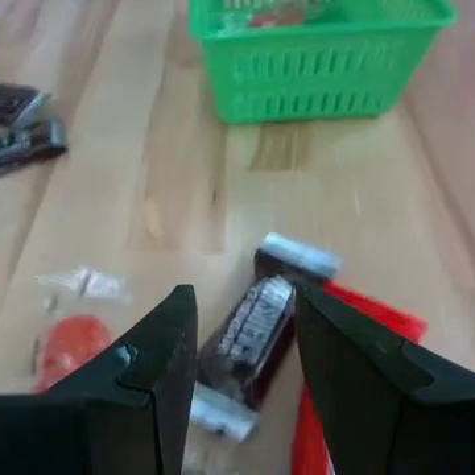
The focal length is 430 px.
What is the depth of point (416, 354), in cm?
6.9
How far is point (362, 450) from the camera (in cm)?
7.2
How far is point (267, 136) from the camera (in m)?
0.222
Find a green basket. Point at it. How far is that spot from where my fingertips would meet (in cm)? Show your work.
Where the fingertips would meet: at (256, 307), depth ≈ 10.9 cm
Green basket: at (327, 67), depth ≈ 19.5 cm
Ahead = object depth − fingertip depth = 19.5 − 10.9 = 8.6 cm
Right of the fingertips ≈ 4.1 cm
Down from the fingertips ≈ -9.4 cm
Distance = √(ahead² + right² + down²) = √(8.6² + 4.1² + (-9.4)²) = 13.4 cm
